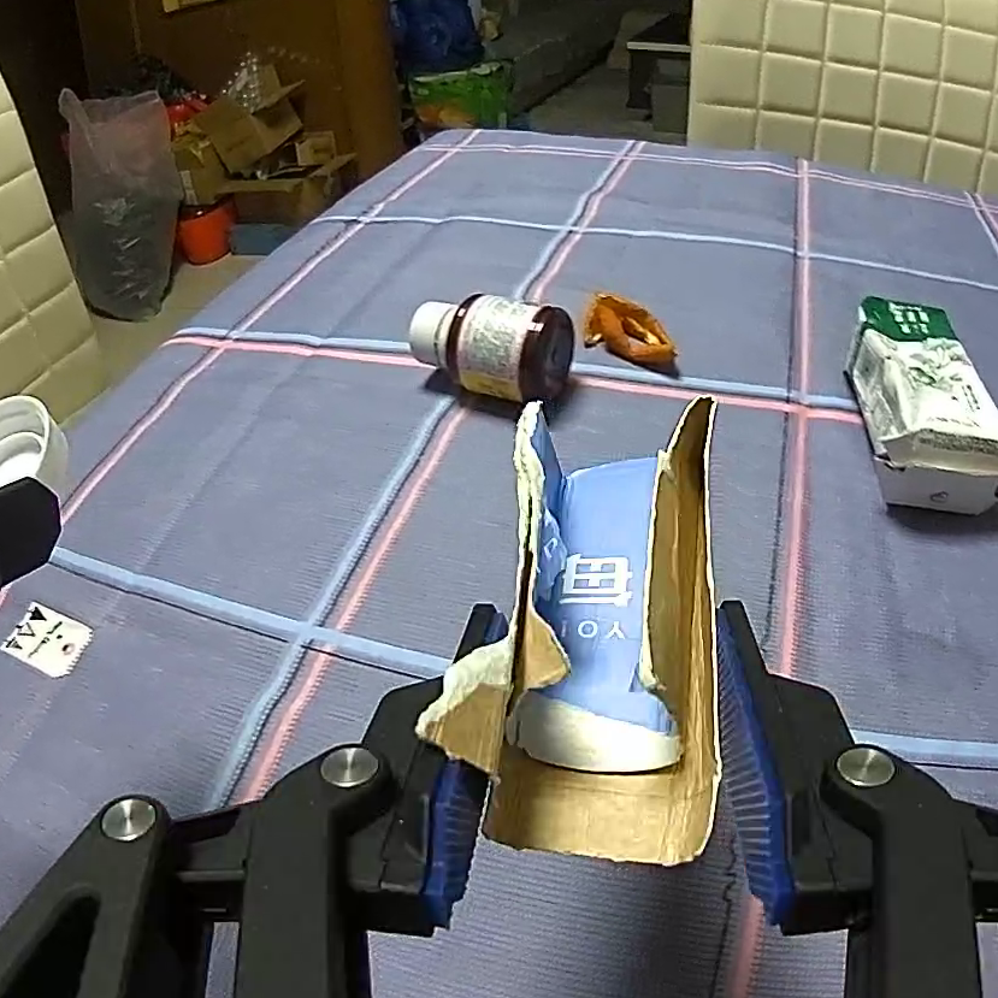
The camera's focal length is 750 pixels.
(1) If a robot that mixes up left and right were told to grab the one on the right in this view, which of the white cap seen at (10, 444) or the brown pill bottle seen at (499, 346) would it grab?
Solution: The white cap
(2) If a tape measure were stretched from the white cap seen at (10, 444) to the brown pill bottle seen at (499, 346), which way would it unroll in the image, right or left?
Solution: Right
